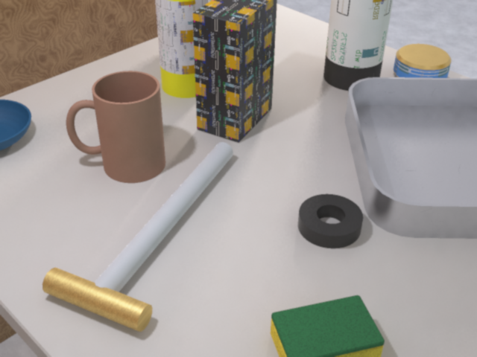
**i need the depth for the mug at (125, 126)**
In camera coordinates, the mug at (125, 126) has a depth of 721 mm.

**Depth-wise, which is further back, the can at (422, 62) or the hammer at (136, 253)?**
Of the can at (422, 62) and the hammer at (136, 253), the one with the larger depth is the can.

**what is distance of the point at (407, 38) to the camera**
The distance from the camera to the point at (407, 38) is 2589 mm.

